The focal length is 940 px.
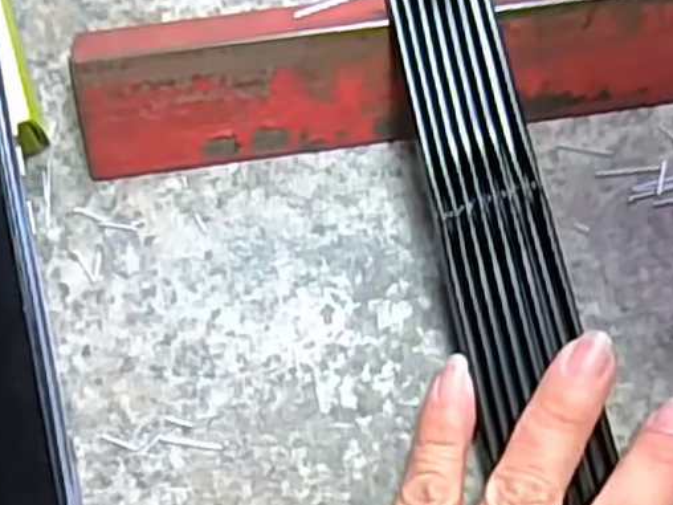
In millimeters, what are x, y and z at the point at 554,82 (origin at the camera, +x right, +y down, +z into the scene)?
(65, -51, 288)

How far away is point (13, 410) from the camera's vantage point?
240 millimetres

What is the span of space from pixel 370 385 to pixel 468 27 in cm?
10.5

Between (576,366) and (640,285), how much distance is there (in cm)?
4.8

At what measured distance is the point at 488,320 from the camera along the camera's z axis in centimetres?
25.9

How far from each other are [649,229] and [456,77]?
75 millimetres

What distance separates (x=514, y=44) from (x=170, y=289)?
12.4 centimetres

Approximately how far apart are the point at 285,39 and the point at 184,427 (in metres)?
0.11

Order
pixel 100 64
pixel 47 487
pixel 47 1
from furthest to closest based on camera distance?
pixel 47 1 → pixel 100 64 → pixel 47 487

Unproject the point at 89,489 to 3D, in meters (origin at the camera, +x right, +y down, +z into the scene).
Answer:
(-0.067, 0.065, 0.251)

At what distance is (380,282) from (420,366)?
0.03 m

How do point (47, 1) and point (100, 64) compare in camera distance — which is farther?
point (47, 1)

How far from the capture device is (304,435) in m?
0.26

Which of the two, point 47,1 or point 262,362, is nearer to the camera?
point 262,362

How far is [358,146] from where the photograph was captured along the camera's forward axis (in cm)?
28.8

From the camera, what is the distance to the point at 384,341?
0.888ft

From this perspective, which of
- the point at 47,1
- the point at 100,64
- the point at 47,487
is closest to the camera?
the point at 47,487

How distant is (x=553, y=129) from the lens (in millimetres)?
296

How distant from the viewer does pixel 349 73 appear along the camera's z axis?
0.28m

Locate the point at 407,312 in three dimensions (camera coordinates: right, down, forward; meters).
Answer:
(0.020, 0.017, 0.274)

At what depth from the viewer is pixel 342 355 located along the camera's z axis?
26.8 cm

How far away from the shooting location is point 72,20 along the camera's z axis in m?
0.30

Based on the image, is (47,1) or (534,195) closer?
(534,195)
